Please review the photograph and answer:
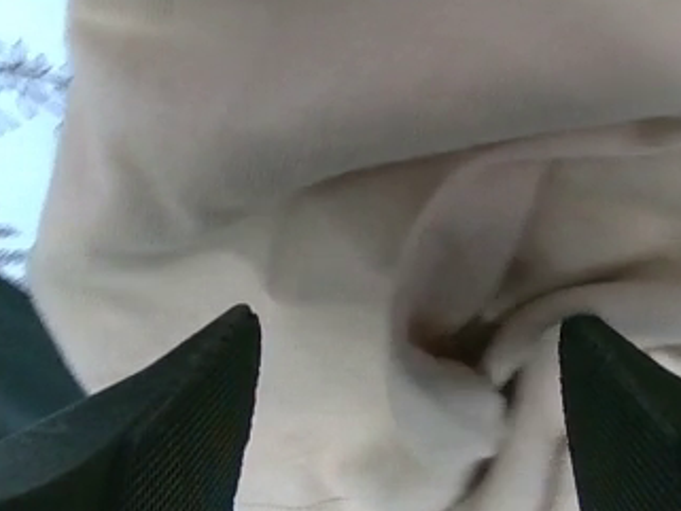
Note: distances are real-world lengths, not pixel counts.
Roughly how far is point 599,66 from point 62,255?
0.326 feet

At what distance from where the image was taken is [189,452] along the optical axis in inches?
4.22

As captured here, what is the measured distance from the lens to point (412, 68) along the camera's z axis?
108 millimetres

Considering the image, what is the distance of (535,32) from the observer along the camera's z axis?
0.330 feet

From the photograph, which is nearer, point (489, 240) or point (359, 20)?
point (359, 20)

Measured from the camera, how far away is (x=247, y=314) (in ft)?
0.467

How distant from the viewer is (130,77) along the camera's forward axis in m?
0.126

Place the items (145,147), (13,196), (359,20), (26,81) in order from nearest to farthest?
(359,20) → (145,147) → (26,81) → (13,196)

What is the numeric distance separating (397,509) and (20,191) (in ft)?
0.347

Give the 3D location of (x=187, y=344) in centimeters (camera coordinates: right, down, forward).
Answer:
(-2.2, 1.3, 12.6)

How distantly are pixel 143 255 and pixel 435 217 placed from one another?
5.2 centimetres

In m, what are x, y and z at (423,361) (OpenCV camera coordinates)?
(0.015, 0.019, 0.154)

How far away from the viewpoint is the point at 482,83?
10.6cm

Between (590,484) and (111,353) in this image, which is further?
(111,353)

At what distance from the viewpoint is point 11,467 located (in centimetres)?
8.1

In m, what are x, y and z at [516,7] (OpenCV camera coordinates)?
(0.022, -0.031, 0.100)

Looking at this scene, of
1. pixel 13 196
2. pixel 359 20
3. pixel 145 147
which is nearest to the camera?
pixel 359 20

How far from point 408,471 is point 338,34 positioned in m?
0.104

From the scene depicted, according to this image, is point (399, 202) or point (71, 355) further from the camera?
point (71, 355)

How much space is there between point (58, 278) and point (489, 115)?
0.290 ft

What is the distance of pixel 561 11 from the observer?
0.322 feet

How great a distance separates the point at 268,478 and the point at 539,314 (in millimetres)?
83

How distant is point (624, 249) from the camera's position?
13.5cm
